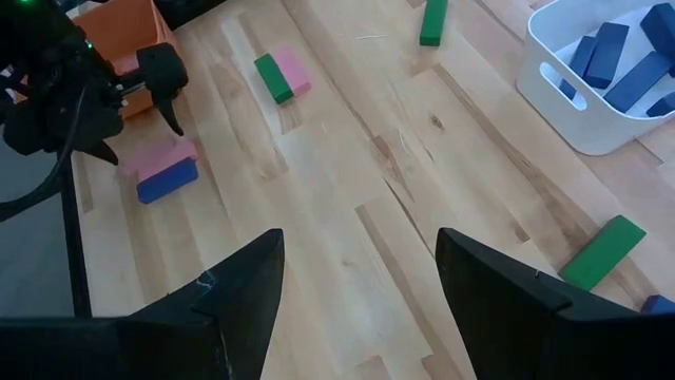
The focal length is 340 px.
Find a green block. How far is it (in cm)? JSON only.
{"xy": [619, 235], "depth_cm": 29.1}
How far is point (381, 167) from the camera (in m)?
0.377
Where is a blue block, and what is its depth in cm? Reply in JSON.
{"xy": [167, 181], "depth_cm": 41.7}
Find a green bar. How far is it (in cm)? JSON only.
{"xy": [429, 33], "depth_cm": 41.3}
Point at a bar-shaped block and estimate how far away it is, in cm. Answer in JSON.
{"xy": [650, 70], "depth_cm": 33.5}
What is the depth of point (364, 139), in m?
0.395
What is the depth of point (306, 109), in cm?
42.8
